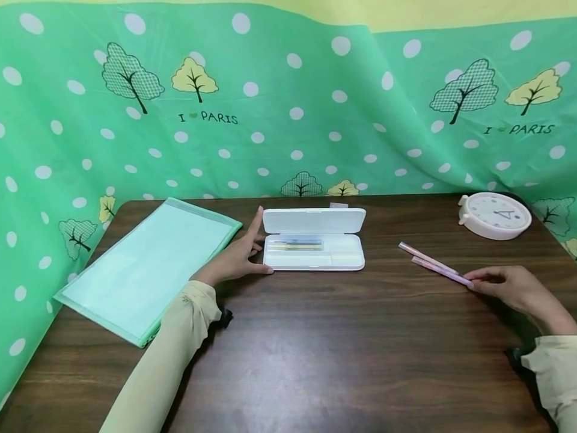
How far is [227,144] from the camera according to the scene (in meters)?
0.58

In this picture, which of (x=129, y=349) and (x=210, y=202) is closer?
(x=129, y=349)

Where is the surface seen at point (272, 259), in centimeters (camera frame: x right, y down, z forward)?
(-3.3, 9.6, 56.9)

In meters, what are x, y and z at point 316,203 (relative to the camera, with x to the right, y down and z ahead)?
(0.069, -0.037, 0.709)

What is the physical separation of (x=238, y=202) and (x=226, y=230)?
0.404 ft

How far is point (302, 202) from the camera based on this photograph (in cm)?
72.2

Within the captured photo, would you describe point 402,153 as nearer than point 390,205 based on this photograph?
Yes

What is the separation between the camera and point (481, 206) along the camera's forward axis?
632mm

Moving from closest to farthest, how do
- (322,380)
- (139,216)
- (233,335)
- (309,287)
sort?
1. (322,380)
2. (233,335)
3. (309,287)
4. (139,216)

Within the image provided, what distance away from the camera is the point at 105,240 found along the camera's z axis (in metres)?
0.63

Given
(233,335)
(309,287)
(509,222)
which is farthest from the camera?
(509,222)

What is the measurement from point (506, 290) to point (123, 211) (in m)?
0.82

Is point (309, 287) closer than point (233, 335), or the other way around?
point (233, 335)

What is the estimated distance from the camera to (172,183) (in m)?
0.69

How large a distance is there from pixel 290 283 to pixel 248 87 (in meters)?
0.41

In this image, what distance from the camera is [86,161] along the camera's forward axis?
577 millimetres

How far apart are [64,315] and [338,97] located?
665mm

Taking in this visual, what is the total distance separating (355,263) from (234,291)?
246mm

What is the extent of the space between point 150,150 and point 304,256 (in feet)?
1.37

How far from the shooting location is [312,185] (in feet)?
2.26

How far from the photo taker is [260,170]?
2.105 ft

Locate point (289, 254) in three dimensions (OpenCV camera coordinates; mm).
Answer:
(1, 88, 579)

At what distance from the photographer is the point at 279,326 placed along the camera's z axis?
19.24 inches
